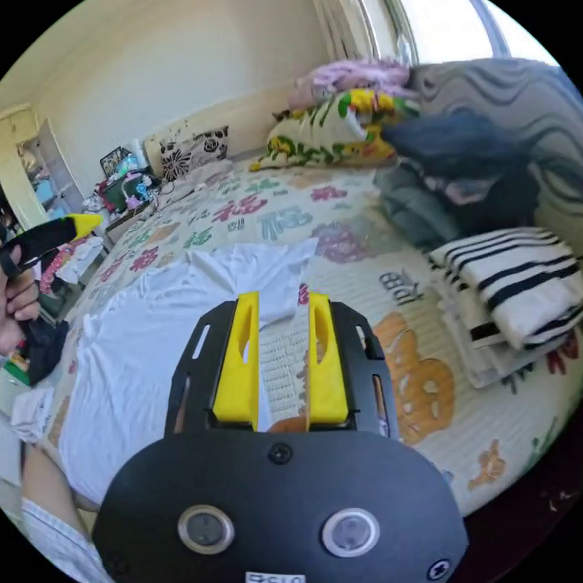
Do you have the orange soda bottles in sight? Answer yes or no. No
Quick one: depth of point 389,358, in meters? A rough figure will do. Approximately 0.22 m
Do you have the t-shirt in sight? Answer yes or no. Yes
